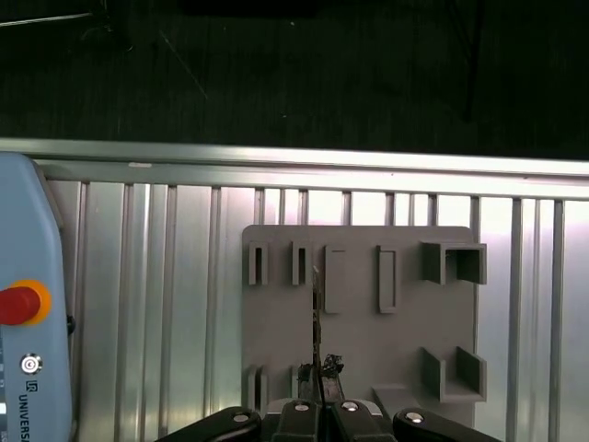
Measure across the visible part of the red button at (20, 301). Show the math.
True size ~ 2.7 cm
Opposite edges: (20, 287), (20, 323)
Size in pixels = 323 - 287 = 36 px
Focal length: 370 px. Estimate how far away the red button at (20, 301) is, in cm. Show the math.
Distance from the camera = focal length * true size / size in pixels = 370 * 2.7 / 36 = 27.8 cm
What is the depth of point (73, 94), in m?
1.094
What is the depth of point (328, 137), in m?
1.097
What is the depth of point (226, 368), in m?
0.325
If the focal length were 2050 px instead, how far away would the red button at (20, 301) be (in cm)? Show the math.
Distance from the camera = focal length * true size / size in pixels = 2050 * 2.7 / 36 = 153.8 cm
